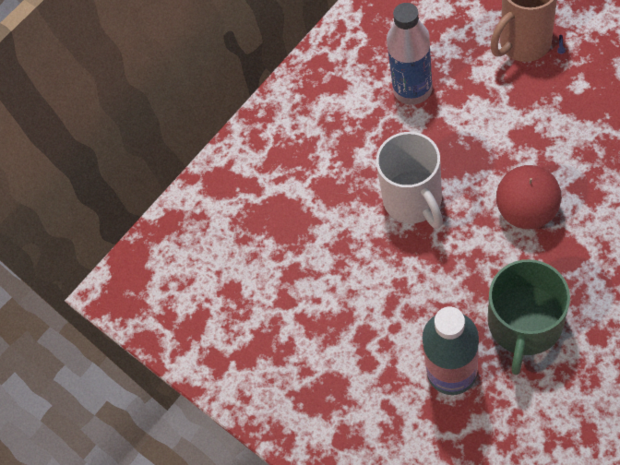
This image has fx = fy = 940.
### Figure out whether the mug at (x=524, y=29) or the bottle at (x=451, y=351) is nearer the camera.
the bottle

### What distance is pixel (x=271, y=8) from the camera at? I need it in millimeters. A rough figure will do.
1455 millimeters

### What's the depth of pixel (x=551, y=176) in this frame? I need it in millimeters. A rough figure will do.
1106 millimeters

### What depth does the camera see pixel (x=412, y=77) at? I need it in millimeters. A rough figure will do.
1192 millimeters

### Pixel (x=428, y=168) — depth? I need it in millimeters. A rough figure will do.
1177 millimeters

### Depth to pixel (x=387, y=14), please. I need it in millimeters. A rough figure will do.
1320 millimeters

